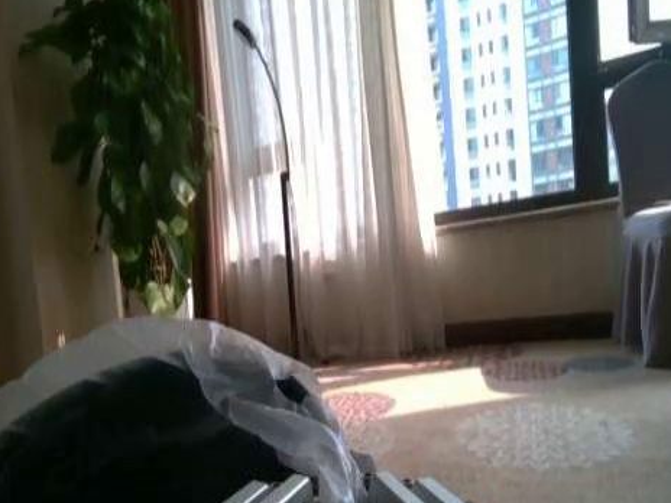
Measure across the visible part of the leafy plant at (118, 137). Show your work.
Physical size ≈ 66.8 cm
Edges: (52, 158), (197, 114)
Apparent size = √((197 − 52)² + (158 − 114)²) = 152 px
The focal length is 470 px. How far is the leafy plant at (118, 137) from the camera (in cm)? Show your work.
Depth = focal length × physical size ÷ apparent size = 470 × 66.8 ÷ 152 = 206.6 cm
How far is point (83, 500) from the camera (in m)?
0.201
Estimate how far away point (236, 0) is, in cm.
266.8
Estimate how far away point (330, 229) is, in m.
2.544
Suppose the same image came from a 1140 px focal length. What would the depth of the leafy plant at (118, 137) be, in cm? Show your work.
Depth = focal length × physical size ÷ apparent size = 1140 × 66.8 ÷ 152 = 501.0 cm
